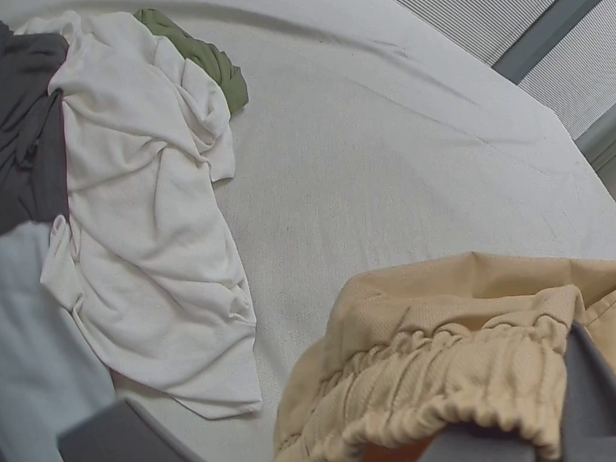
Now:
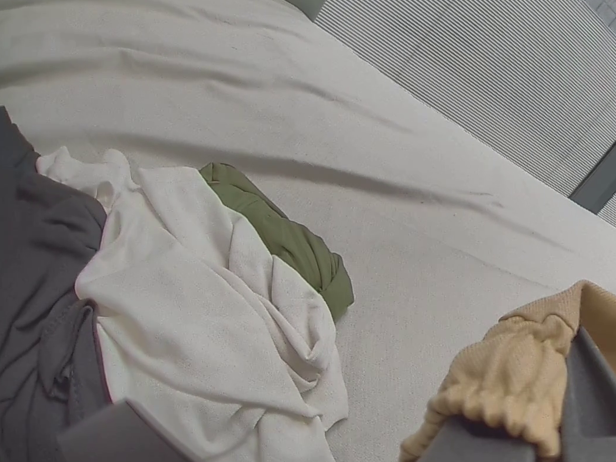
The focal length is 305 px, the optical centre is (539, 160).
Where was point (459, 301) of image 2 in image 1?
[344, 114]
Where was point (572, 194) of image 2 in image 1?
[496, 63]
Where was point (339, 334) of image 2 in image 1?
[233, 120]
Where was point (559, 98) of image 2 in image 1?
out of view
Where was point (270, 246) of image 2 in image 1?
[183, 53]
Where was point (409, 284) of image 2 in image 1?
[300, 97]
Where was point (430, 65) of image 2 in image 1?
out of view
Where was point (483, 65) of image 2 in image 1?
out of view
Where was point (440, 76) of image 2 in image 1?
out of view
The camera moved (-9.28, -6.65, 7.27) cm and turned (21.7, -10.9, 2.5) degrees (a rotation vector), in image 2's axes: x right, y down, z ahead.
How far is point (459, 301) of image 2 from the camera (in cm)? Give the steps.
In image 1: (344, 114)
Lens distortion: too large to triangulate
Depth by eye ≈ 32.6 cm
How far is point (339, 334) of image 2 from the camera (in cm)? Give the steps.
In image 1: (233, 120)
Lens distortion: too large to triangulate
Depth by eye ≈ 19.4 cm
